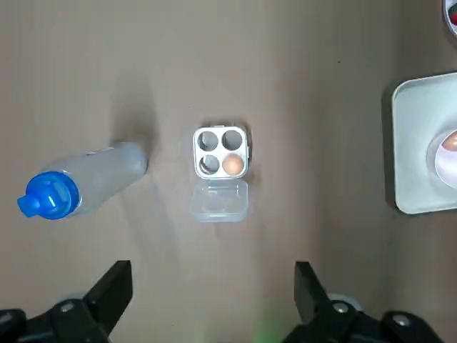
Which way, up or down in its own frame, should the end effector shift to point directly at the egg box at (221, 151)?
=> up
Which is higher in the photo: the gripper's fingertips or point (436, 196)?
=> point (436, 196)
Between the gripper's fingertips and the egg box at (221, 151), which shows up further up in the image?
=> the egg box at (221, 151)
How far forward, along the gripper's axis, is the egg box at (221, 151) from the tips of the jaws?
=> around 39.7 cm
